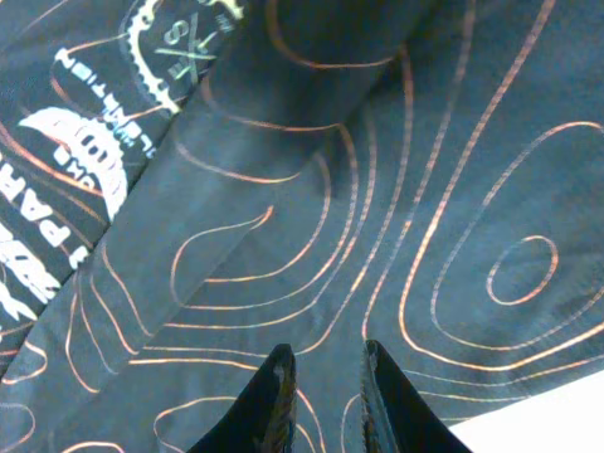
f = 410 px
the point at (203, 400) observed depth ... 188 mm
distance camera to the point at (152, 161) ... 141 mm
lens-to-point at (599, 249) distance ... 112 mm
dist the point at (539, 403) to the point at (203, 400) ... 139 mm
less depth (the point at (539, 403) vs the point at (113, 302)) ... The point at (539, 403)
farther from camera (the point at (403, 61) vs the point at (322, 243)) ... The point at (322, 243)
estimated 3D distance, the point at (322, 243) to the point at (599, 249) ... 82 mm
